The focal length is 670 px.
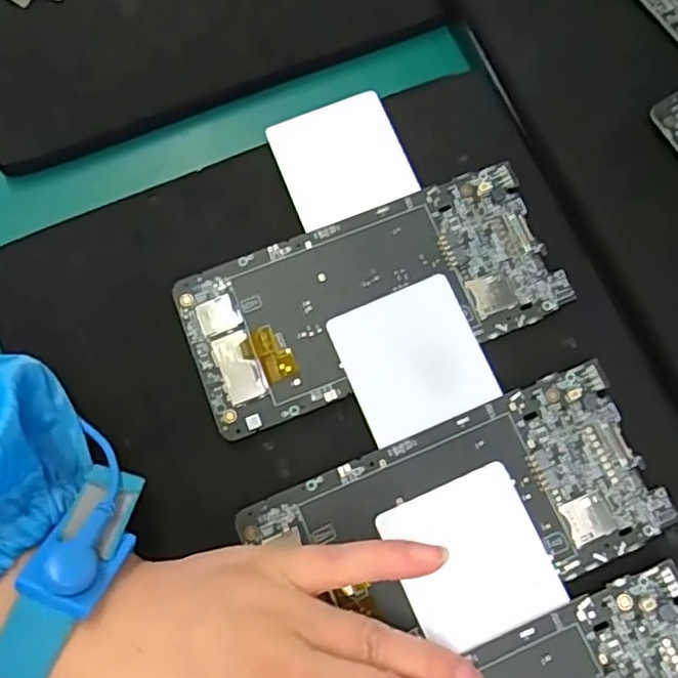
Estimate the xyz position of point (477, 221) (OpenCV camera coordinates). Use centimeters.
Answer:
(6.0, -5.1, 28.7)

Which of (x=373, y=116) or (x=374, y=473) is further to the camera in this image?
(x=373, y=116)

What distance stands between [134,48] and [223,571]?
0.265 metres

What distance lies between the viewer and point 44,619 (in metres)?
0.214

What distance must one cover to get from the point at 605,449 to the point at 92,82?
0.978ft

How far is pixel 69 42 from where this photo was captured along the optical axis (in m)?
0.350

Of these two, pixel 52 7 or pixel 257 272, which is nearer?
pixel 257 272

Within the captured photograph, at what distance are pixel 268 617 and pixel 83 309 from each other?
6.94 inches

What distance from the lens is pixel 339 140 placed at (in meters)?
0.311

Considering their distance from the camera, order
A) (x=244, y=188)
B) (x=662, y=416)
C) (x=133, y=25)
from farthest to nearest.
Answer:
(x=133, y=25) > (x=244, y=188) > (x=662, y=416)

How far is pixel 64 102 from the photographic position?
0.336 metres

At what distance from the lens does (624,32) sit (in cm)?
29.8

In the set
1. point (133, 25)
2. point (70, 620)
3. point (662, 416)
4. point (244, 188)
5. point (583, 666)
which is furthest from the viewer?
point (133, 25)

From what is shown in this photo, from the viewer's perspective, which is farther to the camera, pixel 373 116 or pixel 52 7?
pixel 52 7

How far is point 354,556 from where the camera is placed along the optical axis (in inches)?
8.87

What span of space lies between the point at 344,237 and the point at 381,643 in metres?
0.161

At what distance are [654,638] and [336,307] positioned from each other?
172 millimetres

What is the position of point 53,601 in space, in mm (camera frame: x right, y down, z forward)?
(-91, 84, 213)

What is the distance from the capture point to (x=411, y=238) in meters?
0.287

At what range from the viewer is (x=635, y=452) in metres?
0.261

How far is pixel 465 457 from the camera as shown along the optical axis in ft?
0.857

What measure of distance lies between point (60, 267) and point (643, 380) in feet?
0.856

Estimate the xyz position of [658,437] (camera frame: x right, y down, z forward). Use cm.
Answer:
(12.6, 3.9, 26.3)
